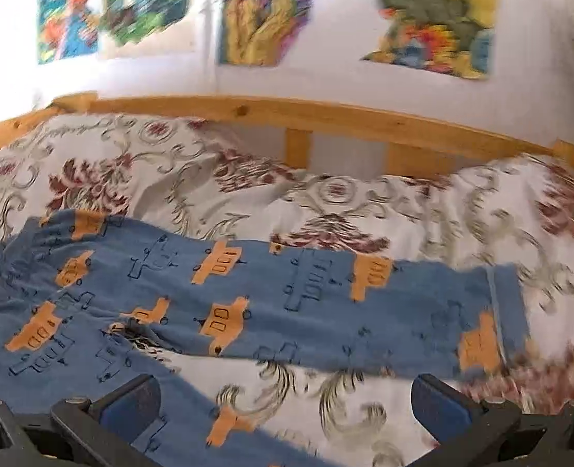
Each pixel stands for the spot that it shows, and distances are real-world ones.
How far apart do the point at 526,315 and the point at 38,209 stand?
64.6 cm

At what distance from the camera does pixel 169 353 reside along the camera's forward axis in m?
0.373

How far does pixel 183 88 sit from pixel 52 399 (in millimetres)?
677

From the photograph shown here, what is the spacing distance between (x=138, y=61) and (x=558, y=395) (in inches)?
36.73

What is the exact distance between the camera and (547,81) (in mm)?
577

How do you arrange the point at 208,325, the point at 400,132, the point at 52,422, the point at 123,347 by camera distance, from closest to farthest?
the point at 52,422, the point at 123,347, the point at 208,325, the point at 400,132

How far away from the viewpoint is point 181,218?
56.3cm

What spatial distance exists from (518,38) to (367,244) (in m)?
0.519

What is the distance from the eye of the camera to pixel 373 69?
26.68 inches

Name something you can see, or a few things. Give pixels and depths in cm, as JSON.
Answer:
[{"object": "pants", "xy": [229, 300], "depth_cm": 43.0}]

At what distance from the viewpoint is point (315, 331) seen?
397 mm

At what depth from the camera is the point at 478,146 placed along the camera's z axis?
61.5 centimetres

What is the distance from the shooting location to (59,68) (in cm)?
82.6

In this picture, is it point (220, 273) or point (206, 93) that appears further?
point (206, 93)

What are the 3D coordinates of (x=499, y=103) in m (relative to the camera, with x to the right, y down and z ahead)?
(0.396, -0.259, 0.629)

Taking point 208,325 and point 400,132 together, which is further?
point 400,132

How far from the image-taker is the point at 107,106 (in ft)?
2.510

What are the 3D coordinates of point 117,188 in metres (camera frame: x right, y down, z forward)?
(-0.259, -0.075, 0.557)
